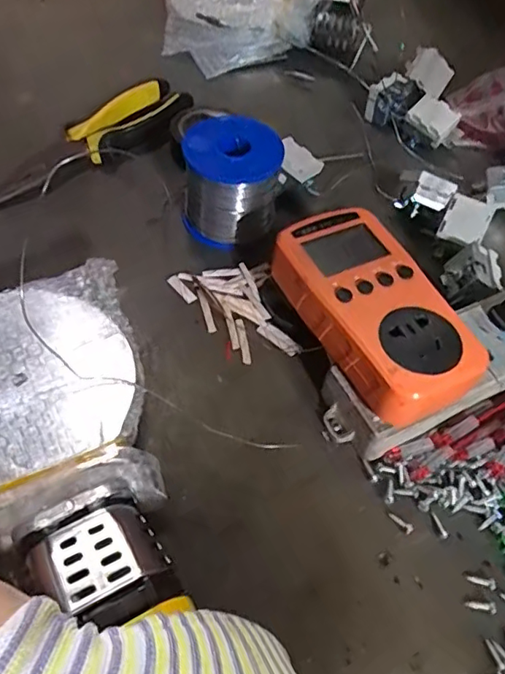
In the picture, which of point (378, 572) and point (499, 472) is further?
point (499, 472)

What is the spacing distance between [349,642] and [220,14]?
20.14 inches

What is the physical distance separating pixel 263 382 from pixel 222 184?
128mm

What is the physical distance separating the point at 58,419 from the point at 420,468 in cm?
19.6

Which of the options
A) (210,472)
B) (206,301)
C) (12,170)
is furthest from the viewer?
(12,170)

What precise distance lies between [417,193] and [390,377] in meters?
0.19

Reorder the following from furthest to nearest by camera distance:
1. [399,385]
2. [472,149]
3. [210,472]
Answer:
[472,149], [210,472], [399,385]

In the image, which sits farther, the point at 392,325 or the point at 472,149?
the point at 472,149

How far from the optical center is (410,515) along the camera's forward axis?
29.9cm

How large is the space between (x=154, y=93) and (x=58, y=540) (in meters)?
0.38

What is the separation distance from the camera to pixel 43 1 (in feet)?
1.76

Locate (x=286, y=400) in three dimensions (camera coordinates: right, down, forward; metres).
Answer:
(0.020, 0.038, 0.335)

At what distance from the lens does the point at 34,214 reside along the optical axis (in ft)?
1.32

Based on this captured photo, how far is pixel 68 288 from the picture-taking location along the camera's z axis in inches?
12.09

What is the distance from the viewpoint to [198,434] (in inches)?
12.32

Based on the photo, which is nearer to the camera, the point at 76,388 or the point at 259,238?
the point at 76,388

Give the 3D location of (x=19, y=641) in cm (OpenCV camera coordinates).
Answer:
(-7.1, 9.3, 16.7)

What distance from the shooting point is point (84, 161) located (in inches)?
16.86

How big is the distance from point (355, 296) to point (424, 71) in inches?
12.20

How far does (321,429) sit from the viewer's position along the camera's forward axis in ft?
1.06

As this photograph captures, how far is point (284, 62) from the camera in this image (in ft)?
1.75

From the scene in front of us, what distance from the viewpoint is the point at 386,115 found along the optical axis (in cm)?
48.5

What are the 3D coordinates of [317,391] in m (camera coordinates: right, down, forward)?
(0.039, 0.033, 0.338)
